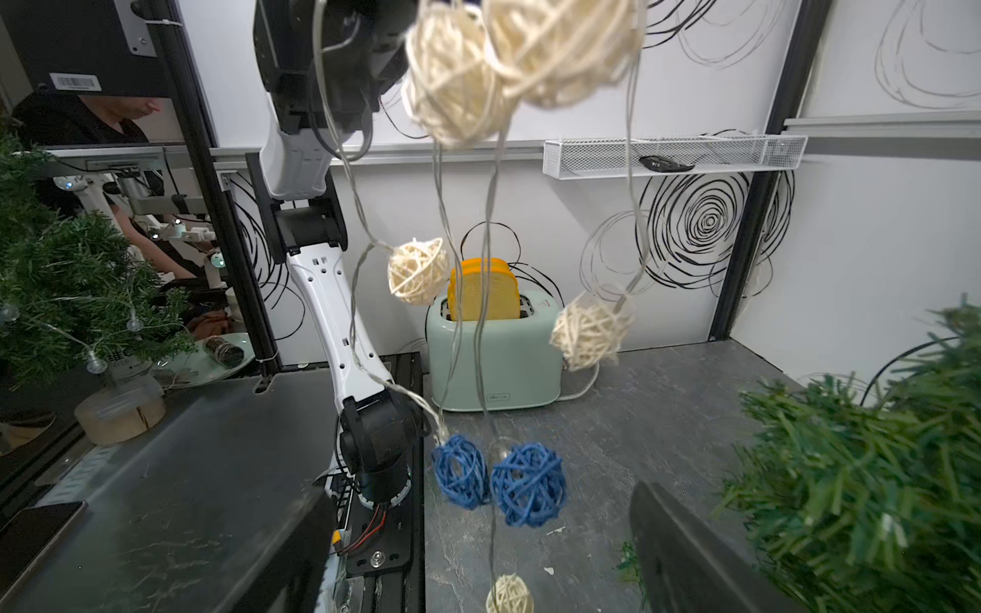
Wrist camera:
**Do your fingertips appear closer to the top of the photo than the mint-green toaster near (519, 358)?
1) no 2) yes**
1)

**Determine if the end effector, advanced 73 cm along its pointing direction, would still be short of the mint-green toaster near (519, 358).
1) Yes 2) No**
2)

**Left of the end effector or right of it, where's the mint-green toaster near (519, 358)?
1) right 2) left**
1)

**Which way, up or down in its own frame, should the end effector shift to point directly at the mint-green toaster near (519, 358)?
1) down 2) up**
1)

